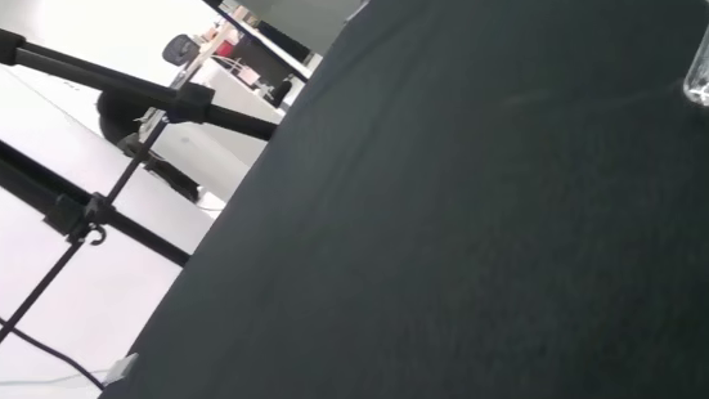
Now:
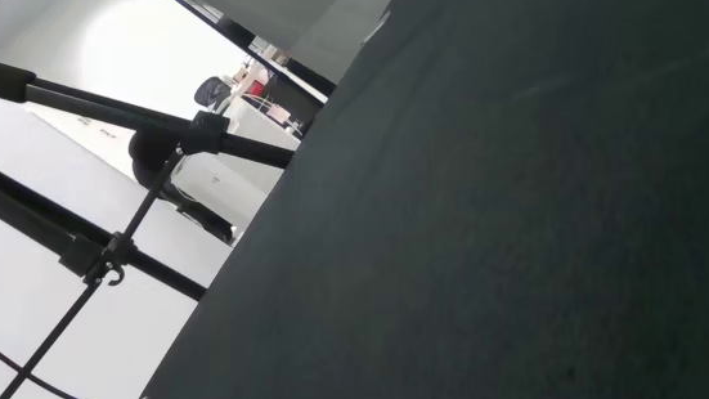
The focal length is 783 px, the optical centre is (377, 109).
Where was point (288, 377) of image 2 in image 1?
[286, 342]
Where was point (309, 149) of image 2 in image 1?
[293, 127]
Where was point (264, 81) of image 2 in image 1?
[234, 42]
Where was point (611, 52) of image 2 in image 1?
[586, 76]
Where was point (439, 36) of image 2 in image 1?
[425, 30]
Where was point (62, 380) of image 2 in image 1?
[25, 331]
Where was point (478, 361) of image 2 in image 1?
[464, 338]
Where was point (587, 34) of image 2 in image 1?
[565, 55]
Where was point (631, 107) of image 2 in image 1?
[600, 131]
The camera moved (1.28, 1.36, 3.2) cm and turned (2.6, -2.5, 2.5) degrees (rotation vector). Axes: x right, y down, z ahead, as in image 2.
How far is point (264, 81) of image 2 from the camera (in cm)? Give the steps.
Same point in image 1: (234, 42)
Lens distortion: small
With the camera's turn undone = (234, 42) rotated by (-2.6, 2.5, -2.5) degrees = (267, 84)
Disparity in x = 267 - 264 = 3 px, too small to triangulate
Depth ≈ 598.4 cm
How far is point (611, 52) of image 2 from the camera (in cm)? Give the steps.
Same point in image 1: (586, 76)
Lens distortion: small
With the camera's turn undone = (586, 76) rotated by (-2.6, 2.5, -2.5) degrees = (622, 101)
Disparity in y = 101 - 52 = 49 px
Pixels from centre = 101 - 109 = -8 px
Depth = (focal length * move down - pixels from centre * move ahead) / disparity = (783 * 1.36 - (-8) * 3.2) / 49 = (1064.88 - (-25.6)) / 49 = 1090.48 / 49 = 22.3 cm
